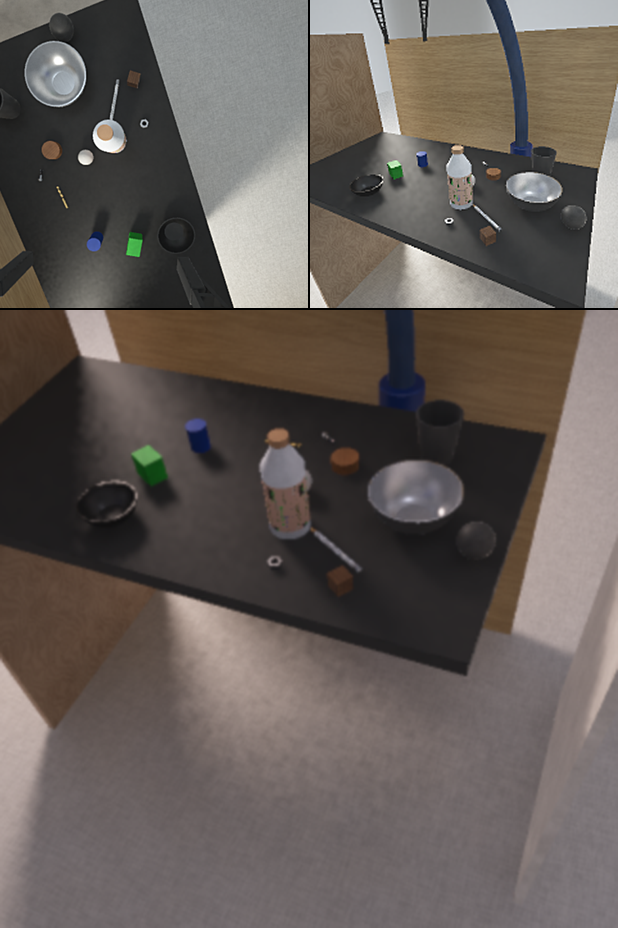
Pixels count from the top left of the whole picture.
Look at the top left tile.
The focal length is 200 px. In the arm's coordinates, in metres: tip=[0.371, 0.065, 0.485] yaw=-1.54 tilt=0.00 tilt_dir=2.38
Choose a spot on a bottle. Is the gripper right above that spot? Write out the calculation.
Bottle: pixel (107, 134)
Spot straight below the gripper: (127, 182)
Gap right in the image ~ -0.034 m
Gap up in the image ~ 0.109 m
Image right, in the arm's axes = (cos(yaw), sin(yaw)) = (cos(-1.54), sin(-1.54)) = (0.031, -1.000)
Image up, in the arm's axes = (-sin(yaw), cos(yaw)) = (1.000, 0.031)
Move = gap right * image right + gap up * image up = -0.034 * (0.031, -1.000) + 0.109 * (1.000, 0.031) = (0.108, 0.037) m
Goal = tip + move = (0.371, 0.065) + (0.108, 0.037) = (0.479, 0.102) m
Length of the move = sqrt(0.108**2 + 0.037**2) = 0.114 m
Lined up (within 0.02 m)? 0.114 >= 0.02, so no
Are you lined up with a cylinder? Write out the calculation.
Cylinder: pixel (95, 241)
Spot straight below the gripper: (127, 182)
Gap right in the image ~ -0.082 m
Gap up in the image ~ -0.158 m
Image right, in the arm's axes = (cos(yaw), sin(yaw)) = (cos(-1.54), sin(-1.54)) = (0.031, -1.000)
Image up, in the arm's axes = (-sin(yaw), cos(yaw)) = (1.000, 0.031)
Move = gap right * image right + gap up * image up = -0.082 * (0.031, -1.000) + (-0.158) * (1.000, 0.031) = (-0.161, 0.077) m
Goal = tip + move = (0.371, 0.065) + (-0.161, 0.077) = (0.210, 0.142) m
Length of the move = sqrt((-0.161)**2 + 0.077**2) = 0.178 m
Lined up (within 0.02 m)? 0.178 >= 0.02, so no
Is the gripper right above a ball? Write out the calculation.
Ball: pixel (85, 157)
Spot straight below the gripper: (127, 182)
Gap right in the image ~ -0.110 m
Gap up in the image ~ 0.066 m
Image right, in the arm's axes = (cos(yaw), sin(yaw)) = (cos(-1.54), sin(-1.54)) = (0.031, -1.000)
Image up, in the arm's axes = (-sin(yaw), cos(yaw)) = (1.000, 0.031)
Move = gap right * image right + gap up * image up = -0.110 * (0.031, -1.000) + 0.066 * (1.000, 0.031) = (0.063, 0.112) m
Goal = tip + move = (0.371, 0.065) + (0.063, 0.112) = (0.434, 0.177) m
Length of the move = sqrt(0.063**2 + 0.112**2) = 0.129 m
Lined up (within 0.02 m)? 0.129 >= 0.02, so no
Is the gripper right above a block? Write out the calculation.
Block: pixel (134, 244)
Spot straight below the gripper: (127, 182)
Gap right in the image ~ 0.024 m
Gap up in the image ~ -0.164 m
Image right, in the arm's axes = (cos(yaw), sin(yaw)) = (cos(-1.54), sin(-1.54)) = (0.031, -1.000)
Image up, in the arm's axes = (-sin(yaw), cos(yaw)) = (1.000, 0.031)
Move = gap right * image right + gap up * image up = 0.024 * (0.031, -1.000) + (-0.164) * (1.000, 0.031) = (-0.163, -0.029) m
Goal = tip + move = (0.371, 0.065) + (-0.163, -0.029) = (0.208, 0.036) m
Length of the move = sqrt((-0.163)**2 + (-0.029)**2) = 0.166 m
Lined up (within 0.02 m)? 0.166 >= 0.02, so no
